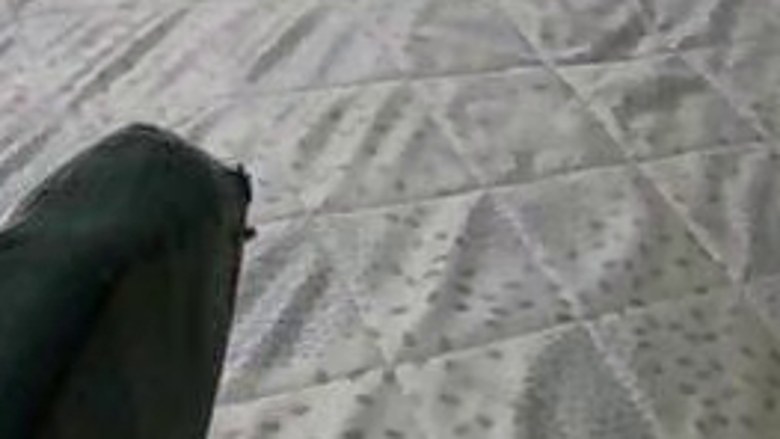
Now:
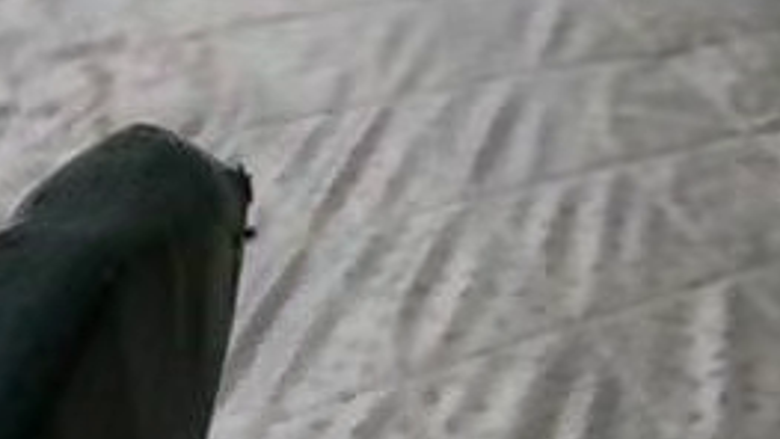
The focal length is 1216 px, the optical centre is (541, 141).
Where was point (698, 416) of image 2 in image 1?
[399, 311]
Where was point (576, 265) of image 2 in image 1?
[325, 163]
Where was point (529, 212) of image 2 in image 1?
[295, 112]
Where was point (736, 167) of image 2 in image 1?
[525, 92]
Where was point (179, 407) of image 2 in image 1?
on the gripper
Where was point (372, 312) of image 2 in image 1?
hidden
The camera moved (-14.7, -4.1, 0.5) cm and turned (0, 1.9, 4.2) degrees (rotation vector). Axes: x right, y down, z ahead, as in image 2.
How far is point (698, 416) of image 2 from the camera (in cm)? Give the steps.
In image 1: (399, 311)
Lens distortion: small
Corrected for the turn = (399, 311) rotated by (0, -1.9, -4.2) degrees = (371, 323)
Shift in x = 371 - 698 = -327 px
Pixels from centre = 371 - 541 = -170 px
Depth = (focal length × move right - pixels from centre × move ahead) / shift = (1216 × (-14.7) - (-170) × 0.5) / (-327) = (-17875.2 - (-85)) / (-327) = -17790.2 / (-327) = 54.4 cm
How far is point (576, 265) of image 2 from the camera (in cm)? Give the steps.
In image 1: (325, 163)
Lens distortion: small
Corrected for the turn = (325, 163) rotated by (0, -1.9, -4.2) degrees = (285, 180)
Shift in x = 285 - 576 = -291 px
Pixels from centre = 285 - 541 = -256 px
Depth = (focal length × move right - pixels from centre × move ahead) / shift = (1216 × (-14.7) - (-256) × 0.5) / (-291) = (-17875.2 - (-128)) / (-291) = -17747.2 / (-291) = 61.0 cm
